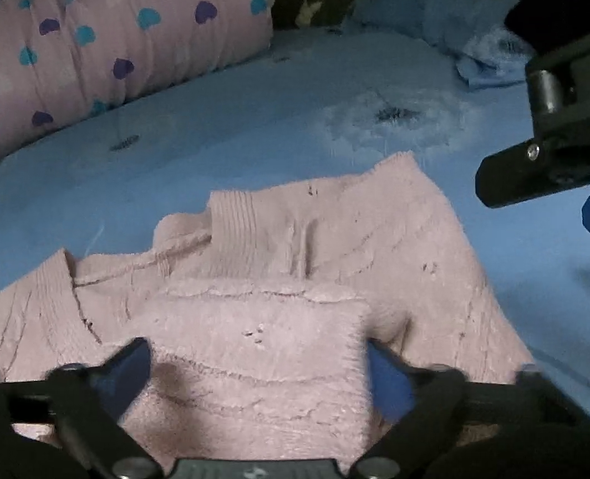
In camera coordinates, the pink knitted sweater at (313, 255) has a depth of 24.3 centimetres.
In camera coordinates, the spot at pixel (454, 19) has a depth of 58.9 centimetres.
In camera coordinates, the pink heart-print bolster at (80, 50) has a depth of 63.1 centimetres.
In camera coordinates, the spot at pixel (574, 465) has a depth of 5.2 centimetres.
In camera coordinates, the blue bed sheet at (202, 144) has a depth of 45.9 centimetres.
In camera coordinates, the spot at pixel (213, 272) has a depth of 25.4 centimetres.
